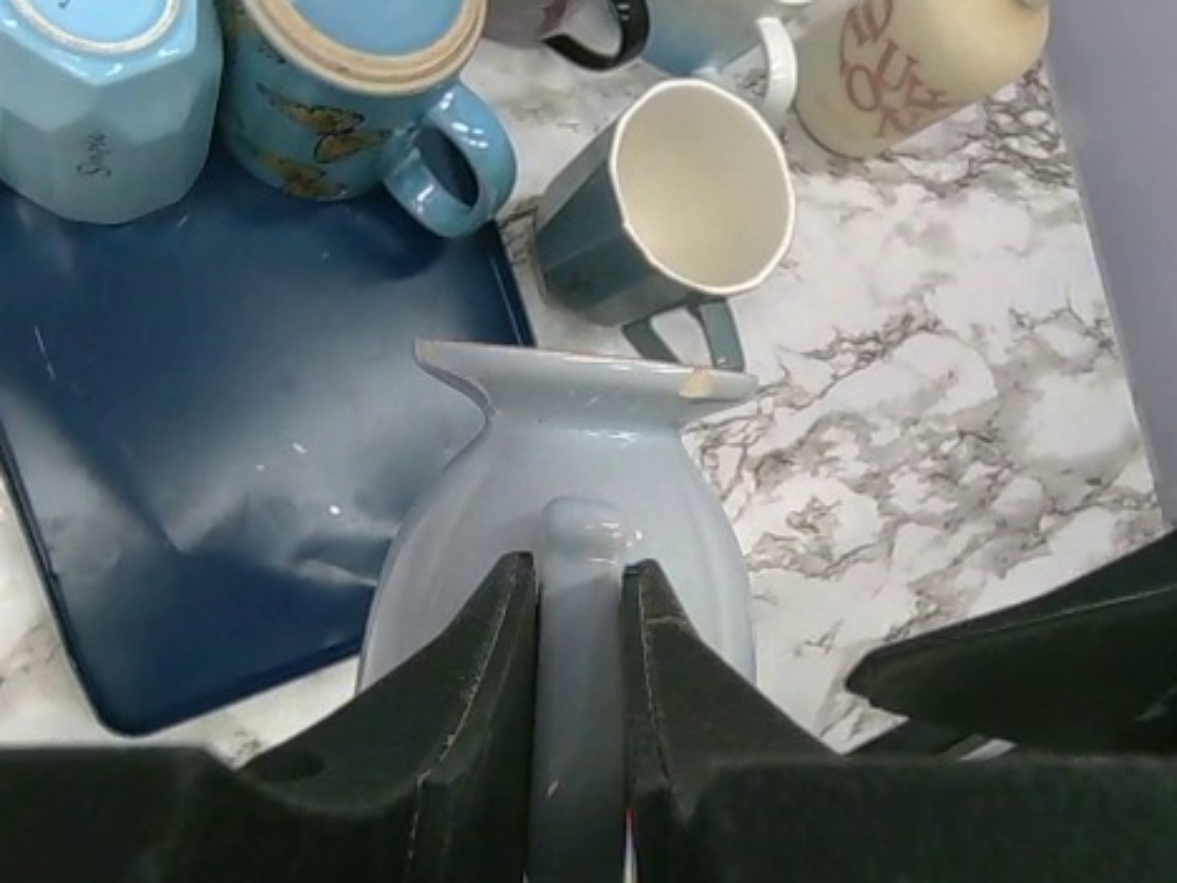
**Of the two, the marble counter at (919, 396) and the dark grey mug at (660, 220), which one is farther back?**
marble counter

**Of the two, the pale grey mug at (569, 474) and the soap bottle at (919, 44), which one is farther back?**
soap bottle

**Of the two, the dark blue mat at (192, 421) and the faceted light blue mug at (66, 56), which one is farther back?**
dark blue mat

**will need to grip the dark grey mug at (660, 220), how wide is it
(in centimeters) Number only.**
7.6

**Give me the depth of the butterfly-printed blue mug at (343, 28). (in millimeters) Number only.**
314

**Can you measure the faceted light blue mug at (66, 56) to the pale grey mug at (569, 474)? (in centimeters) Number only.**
22.2

